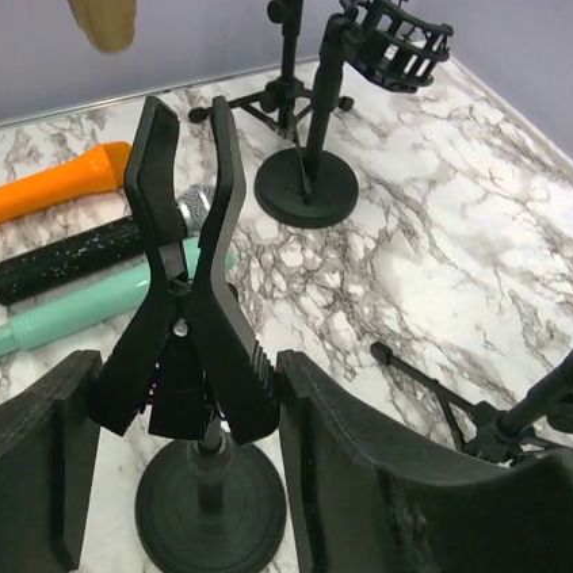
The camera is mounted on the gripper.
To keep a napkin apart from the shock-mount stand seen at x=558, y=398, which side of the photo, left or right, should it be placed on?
left
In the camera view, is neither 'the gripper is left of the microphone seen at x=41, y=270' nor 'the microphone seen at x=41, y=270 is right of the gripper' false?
no
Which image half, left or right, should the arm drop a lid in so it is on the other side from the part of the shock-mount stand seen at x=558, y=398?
left
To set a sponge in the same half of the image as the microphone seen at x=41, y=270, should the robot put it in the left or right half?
left
